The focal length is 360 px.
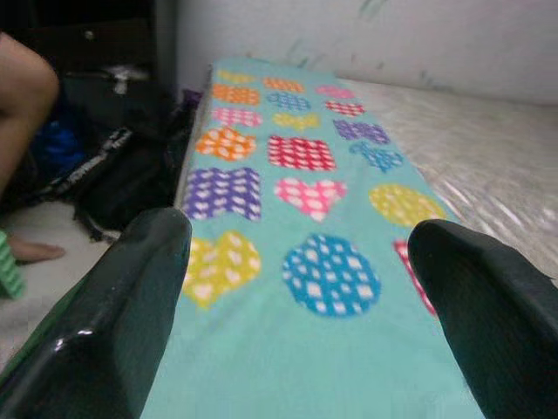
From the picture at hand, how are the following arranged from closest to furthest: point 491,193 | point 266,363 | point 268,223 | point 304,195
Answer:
point 266,363 < point 268,223 < point 304,195 < point 491,193

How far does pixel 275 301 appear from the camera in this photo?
0.390 m

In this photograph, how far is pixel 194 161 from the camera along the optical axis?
635 millimetres

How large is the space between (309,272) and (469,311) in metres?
0.369

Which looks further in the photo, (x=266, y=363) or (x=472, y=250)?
(x=266, y=363)

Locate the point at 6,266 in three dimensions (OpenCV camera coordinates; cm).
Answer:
(-60.3, 12.8, 76.7)

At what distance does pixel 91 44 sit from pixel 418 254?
3.625 ft

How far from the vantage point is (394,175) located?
2.382 feet

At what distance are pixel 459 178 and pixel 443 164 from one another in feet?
0.202

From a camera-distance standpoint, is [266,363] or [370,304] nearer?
[266,363]

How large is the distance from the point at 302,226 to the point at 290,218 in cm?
2.3

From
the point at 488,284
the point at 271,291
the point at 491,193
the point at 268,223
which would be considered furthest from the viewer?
the point at 491,193

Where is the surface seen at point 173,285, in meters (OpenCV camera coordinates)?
(-0.027, 0.019, 0.086)

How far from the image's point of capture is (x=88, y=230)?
1.032 metres

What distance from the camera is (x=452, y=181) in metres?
0.765

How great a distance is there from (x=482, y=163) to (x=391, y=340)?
67.8 centimetres

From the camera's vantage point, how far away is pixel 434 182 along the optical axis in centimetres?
74.0

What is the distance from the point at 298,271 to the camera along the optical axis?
1.434ft

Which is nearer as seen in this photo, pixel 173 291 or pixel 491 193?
pixel 173 291

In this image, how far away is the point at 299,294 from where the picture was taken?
0.406m

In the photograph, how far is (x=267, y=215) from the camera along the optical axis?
527 millimetres

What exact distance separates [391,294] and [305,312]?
4.63 inches

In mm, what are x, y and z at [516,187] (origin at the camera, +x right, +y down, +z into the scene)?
(520, -46, 792)
